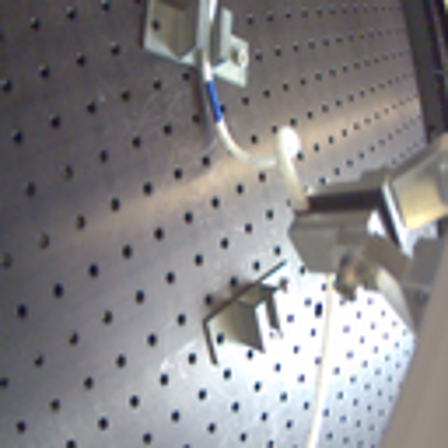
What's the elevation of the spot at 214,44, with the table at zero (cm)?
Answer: around 2.4 cm
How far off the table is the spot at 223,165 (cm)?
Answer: around 0.0 cm
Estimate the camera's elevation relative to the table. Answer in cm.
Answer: around 22.7 cm
